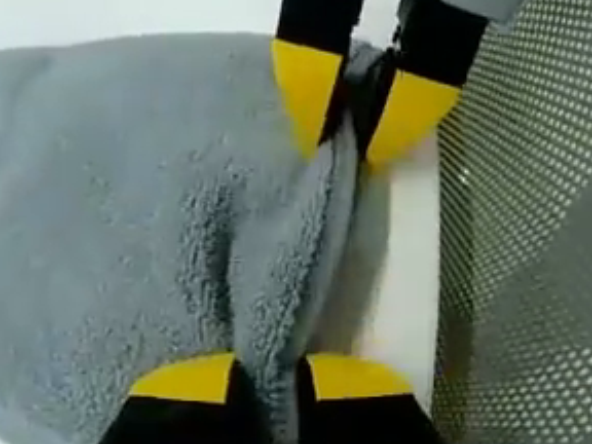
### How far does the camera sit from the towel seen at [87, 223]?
About 146mm.

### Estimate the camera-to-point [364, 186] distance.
It's 156mm away.

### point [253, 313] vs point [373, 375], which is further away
Point [253, 313] is more distant.

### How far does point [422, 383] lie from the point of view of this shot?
Looks like 124mm.

